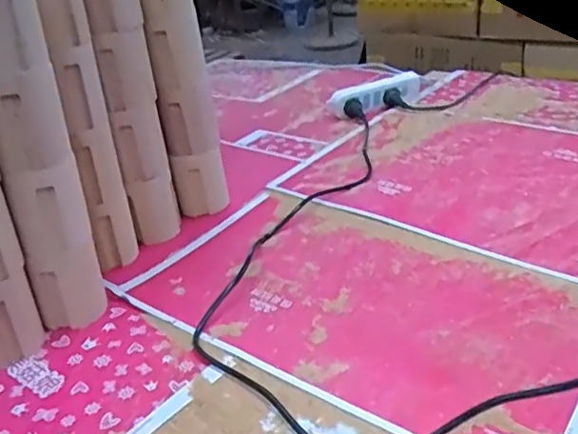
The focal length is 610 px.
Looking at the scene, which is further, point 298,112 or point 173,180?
point 298,112

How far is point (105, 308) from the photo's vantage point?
75.0 cm

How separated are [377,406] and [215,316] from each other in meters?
0.221

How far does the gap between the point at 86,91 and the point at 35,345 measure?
1.017ft

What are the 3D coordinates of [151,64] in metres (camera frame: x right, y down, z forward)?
(-0.189, -0.210, 0.836)

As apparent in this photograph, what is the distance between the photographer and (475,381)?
1.925ft

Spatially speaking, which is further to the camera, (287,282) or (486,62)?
(486,62)

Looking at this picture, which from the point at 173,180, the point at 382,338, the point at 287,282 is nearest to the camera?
the point at 382,338

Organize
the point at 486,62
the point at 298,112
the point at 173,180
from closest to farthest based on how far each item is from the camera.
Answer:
the point at 173,180, the point at 298,112, the point at 486,62

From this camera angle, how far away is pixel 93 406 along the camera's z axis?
23.41 inches

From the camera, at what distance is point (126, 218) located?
84.2cm

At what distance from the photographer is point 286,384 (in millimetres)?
604

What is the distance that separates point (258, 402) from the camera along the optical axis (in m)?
0.589

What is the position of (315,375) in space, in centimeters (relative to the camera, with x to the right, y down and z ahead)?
(2.6, 15.9, 60.9)

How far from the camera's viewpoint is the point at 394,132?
114.0 cm

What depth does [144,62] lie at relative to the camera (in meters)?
0.827

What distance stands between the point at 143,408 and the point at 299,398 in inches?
5.99

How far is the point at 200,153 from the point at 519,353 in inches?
21.38

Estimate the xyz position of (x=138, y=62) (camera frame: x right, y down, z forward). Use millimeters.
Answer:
(-203, -208, 818)

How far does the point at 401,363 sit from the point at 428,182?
40.6cm

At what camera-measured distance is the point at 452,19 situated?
224.1 centimetres

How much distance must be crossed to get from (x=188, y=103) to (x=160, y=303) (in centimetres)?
30.8

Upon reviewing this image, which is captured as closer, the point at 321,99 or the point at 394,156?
the point at 394,156
